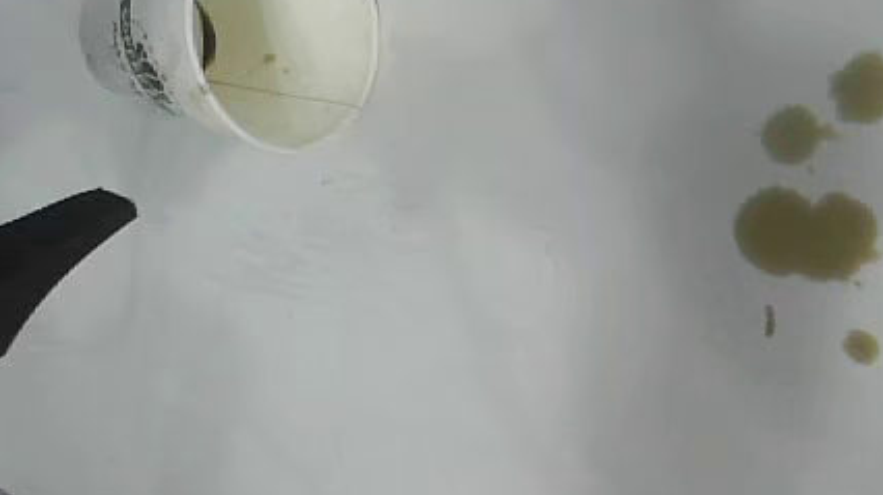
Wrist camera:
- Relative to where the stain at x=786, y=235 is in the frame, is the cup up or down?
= up
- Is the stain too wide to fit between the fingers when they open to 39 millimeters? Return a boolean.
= False
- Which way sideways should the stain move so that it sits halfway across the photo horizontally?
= left
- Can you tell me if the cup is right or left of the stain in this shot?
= left
